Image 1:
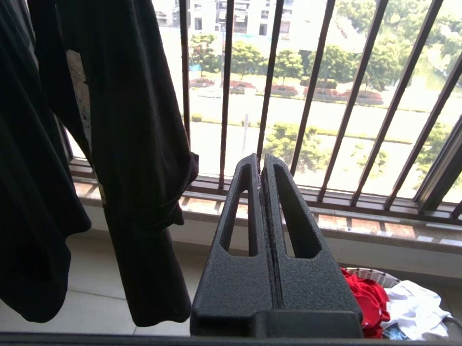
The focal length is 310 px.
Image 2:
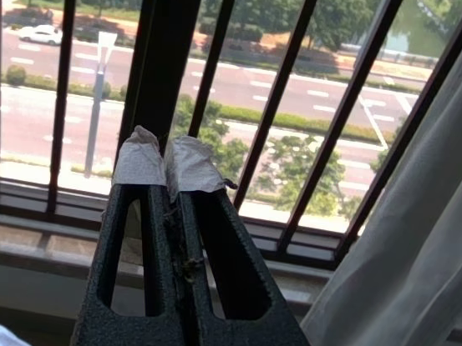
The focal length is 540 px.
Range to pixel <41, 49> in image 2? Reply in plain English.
About 96.3 cm.
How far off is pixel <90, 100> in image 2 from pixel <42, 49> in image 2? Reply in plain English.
About 14.3 cm.
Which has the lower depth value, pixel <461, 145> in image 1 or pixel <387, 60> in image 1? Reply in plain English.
It's pixel <387, 60> in image 1.
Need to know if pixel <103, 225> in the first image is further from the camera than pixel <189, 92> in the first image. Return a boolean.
True
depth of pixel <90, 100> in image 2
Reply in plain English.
Somewhere near 105.5 cm.
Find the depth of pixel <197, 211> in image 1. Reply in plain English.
I'd say 120.3 cm.
